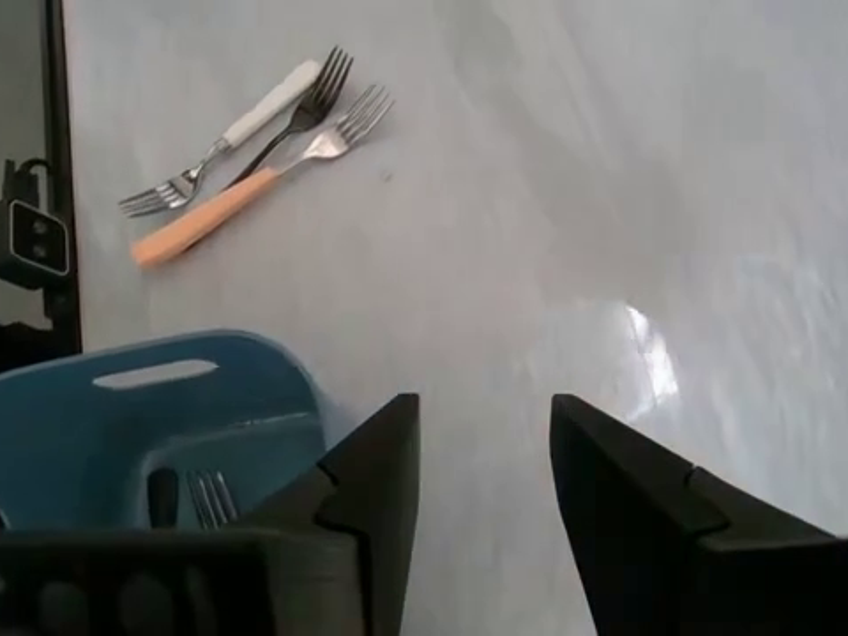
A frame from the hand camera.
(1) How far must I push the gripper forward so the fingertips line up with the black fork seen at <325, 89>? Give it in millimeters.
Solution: 338 millimeters
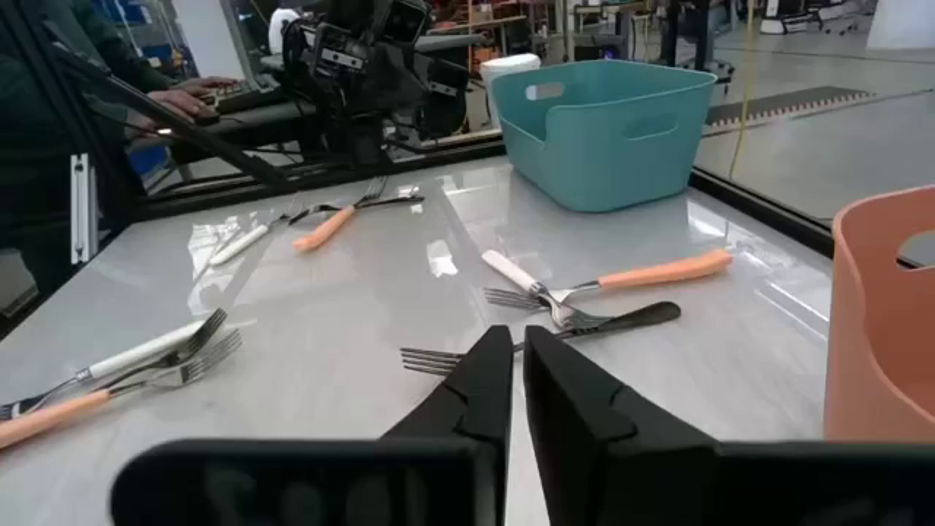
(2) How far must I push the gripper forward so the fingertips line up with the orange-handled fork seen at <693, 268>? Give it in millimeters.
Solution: 267 millimeters
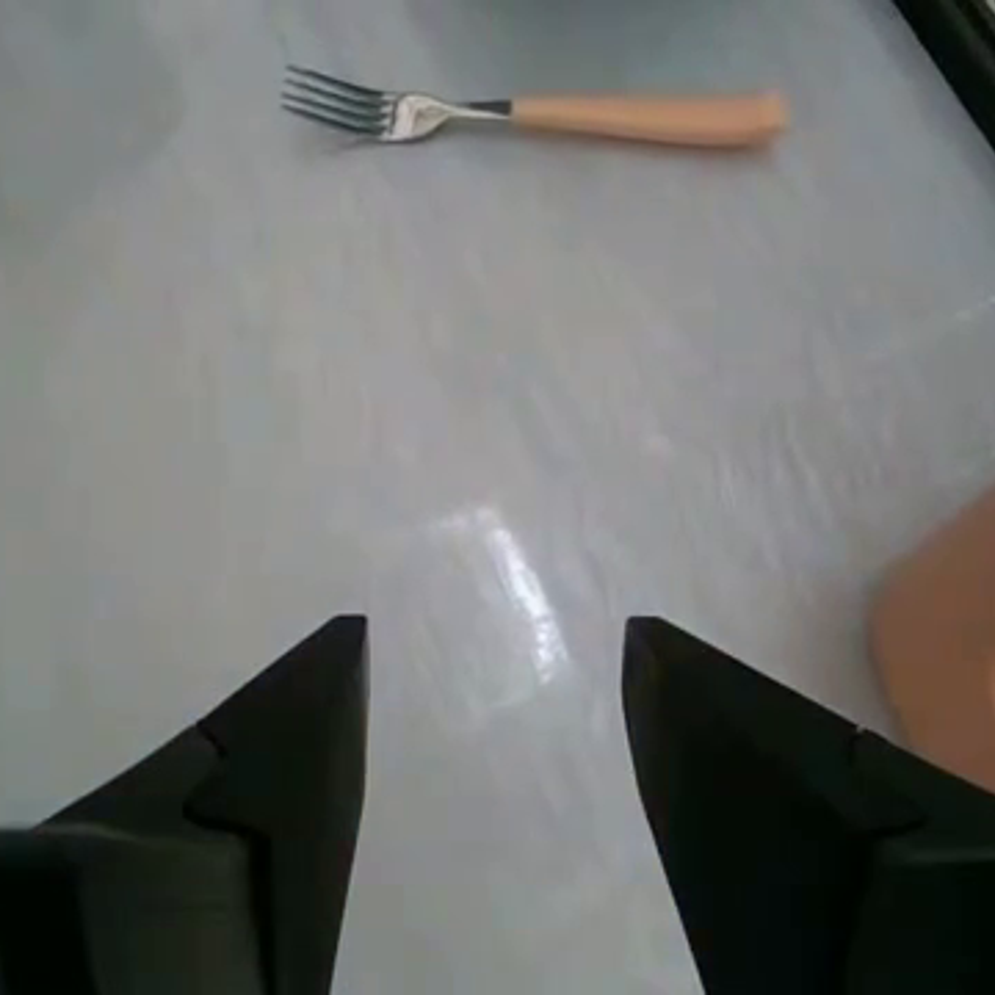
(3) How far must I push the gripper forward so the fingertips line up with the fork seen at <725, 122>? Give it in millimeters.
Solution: 299 millimeters
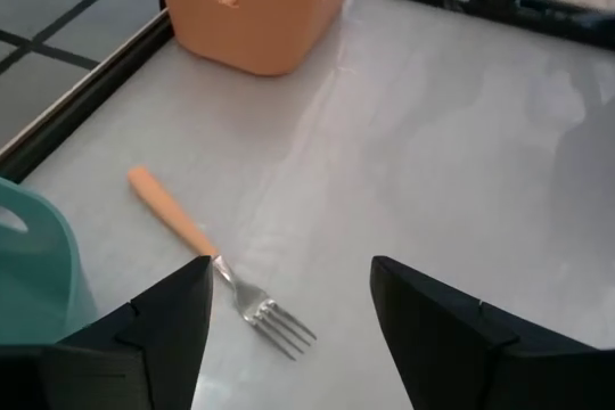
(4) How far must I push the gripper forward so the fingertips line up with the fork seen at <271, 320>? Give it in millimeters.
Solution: 129 millimeters
